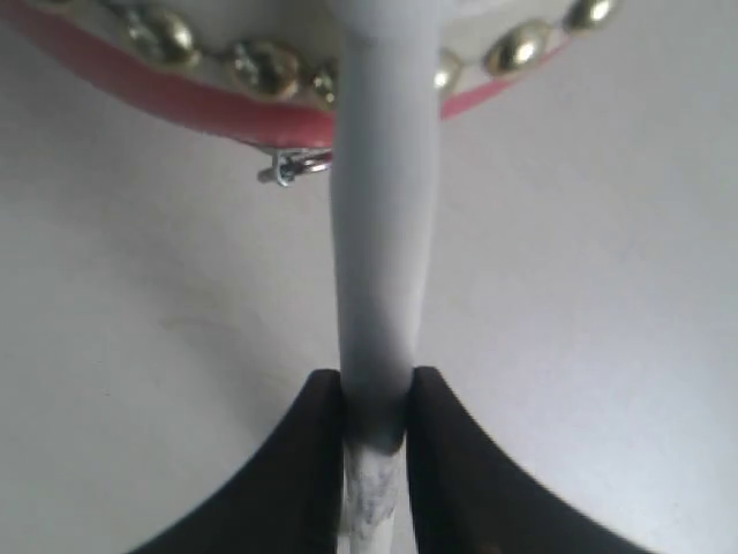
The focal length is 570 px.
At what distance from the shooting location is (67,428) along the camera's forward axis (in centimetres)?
18.4

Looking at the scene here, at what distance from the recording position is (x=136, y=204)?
6.71 inches

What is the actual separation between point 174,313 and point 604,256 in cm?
15.7

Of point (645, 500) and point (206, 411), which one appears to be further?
point (645, 500)

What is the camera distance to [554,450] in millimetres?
236

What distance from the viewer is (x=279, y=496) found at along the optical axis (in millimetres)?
73

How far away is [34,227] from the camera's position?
0.542 ft

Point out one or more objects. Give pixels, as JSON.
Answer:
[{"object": "pale drumstick", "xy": [385, 230]}]

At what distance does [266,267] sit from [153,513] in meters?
0.096

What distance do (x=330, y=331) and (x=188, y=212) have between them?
0.203 ft

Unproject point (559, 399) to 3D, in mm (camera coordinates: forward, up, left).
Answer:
(230, -58, -77)

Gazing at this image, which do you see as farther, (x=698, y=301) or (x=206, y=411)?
(x=698, y=301)

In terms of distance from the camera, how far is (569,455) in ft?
0.782

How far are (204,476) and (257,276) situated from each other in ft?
0.245

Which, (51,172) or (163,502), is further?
(163,502)

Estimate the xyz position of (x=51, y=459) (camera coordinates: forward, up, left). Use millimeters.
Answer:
(186, -67, 102)

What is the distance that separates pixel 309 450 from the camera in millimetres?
85

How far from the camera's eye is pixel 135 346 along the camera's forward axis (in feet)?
0.598
